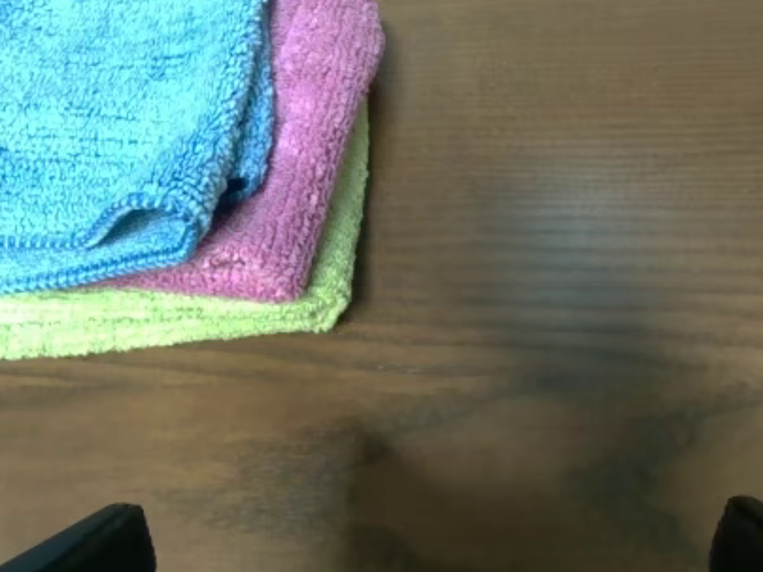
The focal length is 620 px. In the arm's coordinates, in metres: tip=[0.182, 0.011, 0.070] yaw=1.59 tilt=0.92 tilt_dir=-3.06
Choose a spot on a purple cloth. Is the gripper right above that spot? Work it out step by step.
Purple cloth: pixel (250, 265)
Spot straight below the gripper: (438, 568)
Error right in the image ≈ -0.051 m
Error up in the image ≈ 0.075 m
Image right, in the arm's axes = (cos(yaw), sin(yaw)) = (cos(1.59), sin(1.59)) = (-0.019, 1.000)
Image up, in the arm's axes = (-sin(yaw), cos(yaw)) = (-1.000, -0.019)
Move = error right * image right + error up * image up = -0.051 * (-0.019, 1.000) + 0.075 * (-1.000, -0.019) = (-0.074, -0.052) m
Goal = tip + move = (0.182, 0.011) + (-0.074, -0.052) = (0.108, -0.041) m
Distance to move = sqrt((-0.074)^2 + (-0.052)^2) = 0.090 m
Lined up (within 0.02 m)? 0.090 >= 0.02, so no
